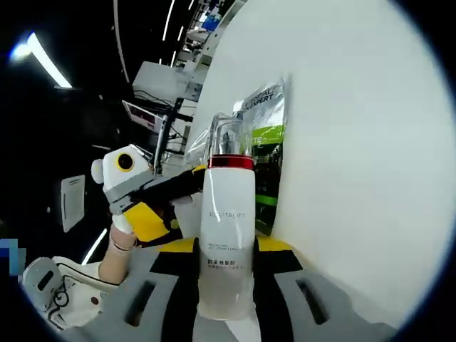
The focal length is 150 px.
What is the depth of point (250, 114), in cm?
19.1
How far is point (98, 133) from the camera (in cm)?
264.0
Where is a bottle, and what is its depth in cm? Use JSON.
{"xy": [226, 235], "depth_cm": 8.9}
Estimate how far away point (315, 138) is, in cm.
10.1
